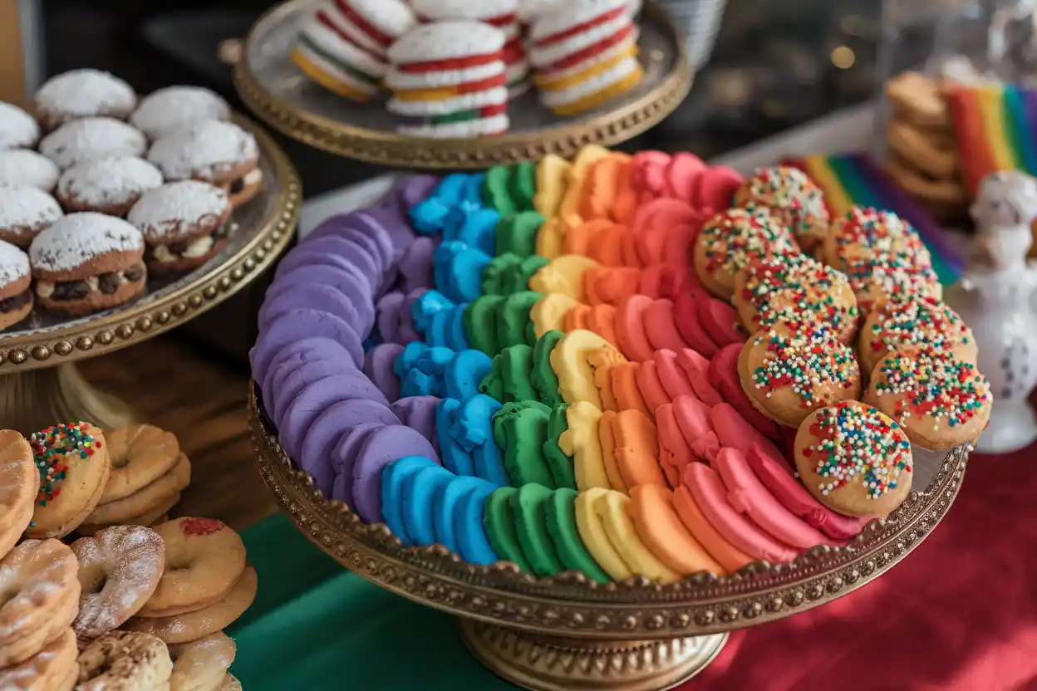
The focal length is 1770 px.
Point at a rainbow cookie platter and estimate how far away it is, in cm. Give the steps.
Pixel: (614, 368)
Edge pixels: (251, 357), (982, 378)
Apparent size = sqrt((982 - 251)^2 + (378 - 357)^2) = 731 px
Actual size ≈ 32.8 cm
Depth = focal length * actual size / apparent size = 1770 * 32.8 / 731 = 79.4 cm
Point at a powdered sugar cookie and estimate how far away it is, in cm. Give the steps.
Pixel: (115, 576)
Edge pixels: (82, 640), (142, 526)
Apparent size = sqrt((142 - 82)^2 + (640 - 526)^2) = 129 px
Actual size ≈ 5.5 cm
Depth = focal length * actual size / apparent size = 1770 * 5.5 / 129 = 75.5 cm
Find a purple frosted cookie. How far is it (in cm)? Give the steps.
Pixel: (299, 333)
Edge pixels: (249, 351), (352, 330)
Apparent size = sqrt((352 - 249)^2 + (351 - 330)^2) = 105 px
Actual size ≈ 4.9 cm
Depth = focal length * actual size / apparent size = 1770 * 4.9 / 105 = 82.6 cm
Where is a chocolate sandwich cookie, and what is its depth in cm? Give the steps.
Pixel: (87, 263)
Edge pixels: (32, 273), (143, 252)
Apparent size = sqrt((143 - 32)^2 + (273 - 252)^2) = 113 px
Actual size ≈ 5.4 cm
Depth = focal length * actual size / apparent size = 1770 * 5.4 / 113 = 84.6 cm
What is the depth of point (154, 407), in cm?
100.1
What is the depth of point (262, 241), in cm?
90.3
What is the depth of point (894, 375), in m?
0.778
